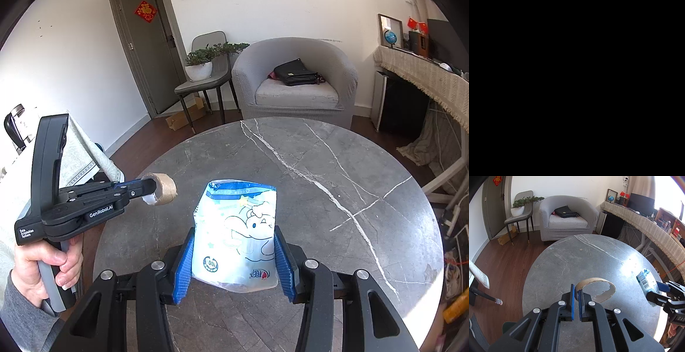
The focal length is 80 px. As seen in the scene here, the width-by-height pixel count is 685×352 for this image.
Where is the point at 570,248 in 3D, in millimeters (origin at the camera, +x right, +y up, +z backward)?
(-19, 53, -248)

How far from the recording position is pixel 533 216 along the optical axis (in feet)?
3.767

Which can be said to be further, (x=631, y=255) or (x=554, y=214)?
(x=554, y=214)

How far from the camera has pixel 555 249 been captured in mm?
235

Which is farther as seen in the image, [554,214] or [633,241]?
[633,241]

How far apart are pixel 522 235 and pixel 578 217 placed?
1.062m

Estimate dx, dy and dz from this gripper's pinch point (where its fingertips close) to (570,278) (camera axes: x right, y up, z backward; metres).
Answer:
(-0.011, 0.007, -0.046)

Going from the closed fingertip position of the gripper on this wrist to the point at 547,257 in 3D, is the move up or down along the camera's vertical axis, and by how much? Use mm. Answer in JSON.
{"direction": "up", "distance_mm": 57}

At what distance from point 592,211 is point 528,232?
0.905 m

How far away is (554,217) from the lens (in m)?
0.924

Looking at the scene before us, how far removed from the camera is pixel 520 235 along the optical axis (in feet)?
4.024

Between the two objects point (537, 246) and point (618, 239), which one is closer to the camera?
point (537, 246)

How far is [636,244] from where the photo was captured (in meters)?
1.159

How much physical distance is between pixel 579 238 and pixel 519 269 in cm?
79.7

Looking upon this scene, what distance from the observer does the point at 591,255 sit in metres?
0.240

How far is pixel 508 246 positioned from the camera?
1001 mm

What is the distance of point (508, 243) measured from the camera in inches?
41.19

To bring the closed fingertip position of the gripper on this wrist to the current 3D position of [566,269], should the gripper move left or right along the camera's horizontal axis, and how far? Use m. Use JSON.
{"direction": "left", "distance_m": 0.023}

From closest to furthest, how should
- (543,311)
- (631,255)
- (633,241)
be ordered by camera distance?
1. (543,311)
2. (631,255)
3. (633,241)

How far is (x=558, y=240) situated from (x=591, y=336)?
1042 millimetres

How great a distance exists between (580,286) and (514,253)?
47.29 inches

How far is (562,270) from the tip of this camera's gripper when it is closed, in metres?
0.070

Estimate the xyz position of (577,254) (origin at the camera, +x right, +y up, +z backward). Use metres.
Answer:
(0.003, 0.032, -0.234)

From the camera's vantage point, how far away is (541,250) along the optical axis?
1012mm

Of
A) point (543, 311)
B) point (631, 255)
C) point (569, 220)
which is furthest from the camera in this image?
point (569, 220)

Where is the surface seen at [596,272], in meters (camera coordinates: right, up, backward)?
(0.050, -0.016, -0.199)

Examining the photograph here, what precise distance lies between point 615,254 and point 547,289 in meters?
0.237
